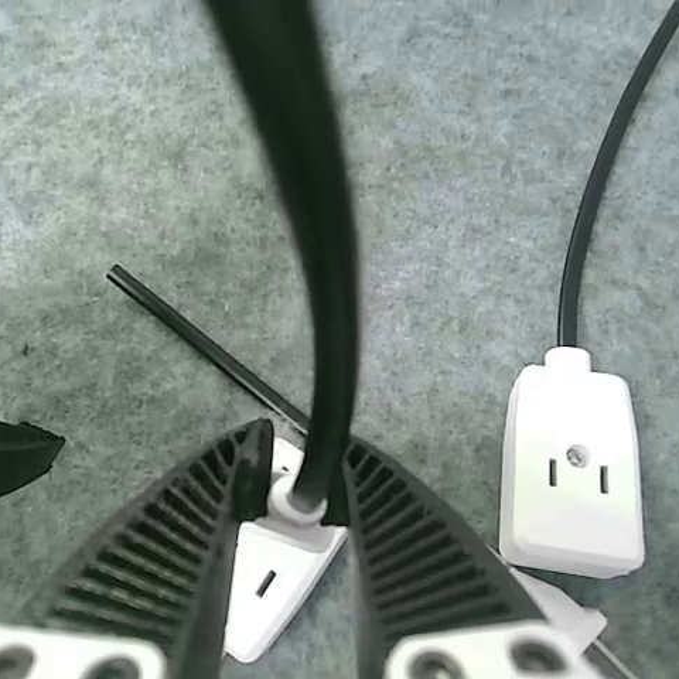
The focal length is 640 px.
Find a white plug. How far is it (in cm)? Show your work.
Location: (572, 505)
Endpoints: (572, 348), (572, 573)
Size in pixels = 573 - 348 = 225 px
Actual size ≈ 5.8 cm
Depth = focal length * actual size / size in pixels = 640 * 5.8 / 225 = 16.5 cm
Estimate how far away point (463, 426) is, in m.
0.182
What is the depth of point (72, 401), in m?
0.194
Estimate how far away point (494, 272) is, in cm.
19.6
